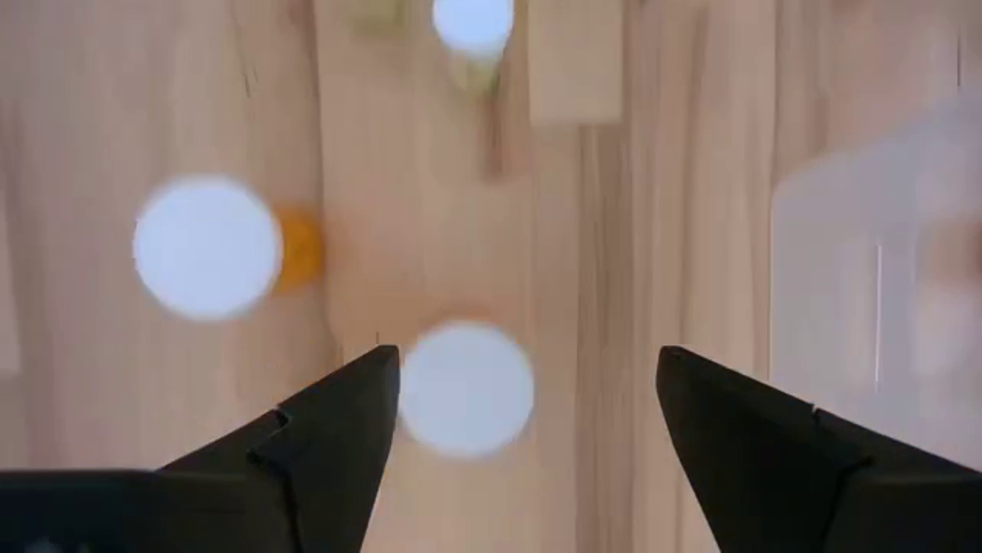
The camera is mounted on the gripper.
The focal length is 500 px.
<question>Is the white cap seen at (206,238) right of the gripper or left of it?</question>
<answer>The white cap seen at (206,238)? left.</answer>
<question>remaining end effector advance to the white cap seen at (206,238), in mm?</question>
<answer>57 mm from the fingertips.</answer>
